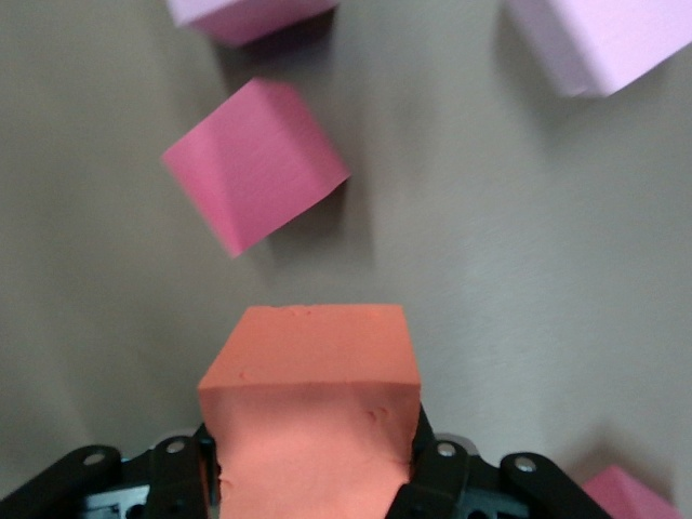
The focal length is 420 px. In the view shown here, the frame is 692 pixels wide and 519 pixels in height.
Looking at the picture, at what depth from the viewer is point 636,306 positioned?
0.816 ft

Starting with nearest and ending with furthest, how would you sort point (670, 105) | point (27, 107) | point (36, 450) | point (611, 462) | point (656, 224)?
point (670, 105)
point (656, 224)
point (27, 107)
point (611, 462)
point (36, 450)

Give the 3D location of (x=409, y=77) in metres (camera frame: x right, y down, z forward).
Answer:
(0.032, -0.100, 0.224)

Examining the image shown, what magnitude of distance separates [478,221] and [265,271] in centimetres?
13.8

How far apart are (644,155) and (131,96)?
0.958 ft

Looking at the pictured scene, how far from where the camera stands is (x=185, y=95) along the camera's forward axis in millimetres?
245

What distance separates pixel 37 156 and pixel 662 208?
0.38 meters

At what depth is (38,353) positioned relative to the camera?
0.33 metres

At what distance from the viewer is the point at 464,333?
0.27 metres

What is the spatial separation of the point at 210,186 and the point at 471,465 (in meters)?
0.16

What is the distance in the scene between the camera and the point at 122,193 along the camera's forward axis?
0.894 feet

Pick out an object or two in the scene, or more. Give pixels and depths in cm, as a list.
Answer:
- magenta cube (254, 163): 19.4 cm
- tabletop (519, 270): 25.2 cm
- orange cube (309, 407): 11.1 cm

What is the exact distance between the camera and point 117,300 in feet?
0.99

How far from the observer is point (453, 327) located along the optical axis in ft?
0.89

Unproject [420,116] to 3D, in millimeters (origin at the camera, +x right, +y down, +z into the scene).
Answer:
(39, -81, 230)

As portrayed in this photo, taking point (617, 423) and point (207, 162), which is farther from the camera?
point (617, 423)

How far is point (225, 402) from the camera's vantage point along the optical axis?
110 mm

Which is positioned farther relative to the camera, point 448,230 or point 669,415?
point 669,415
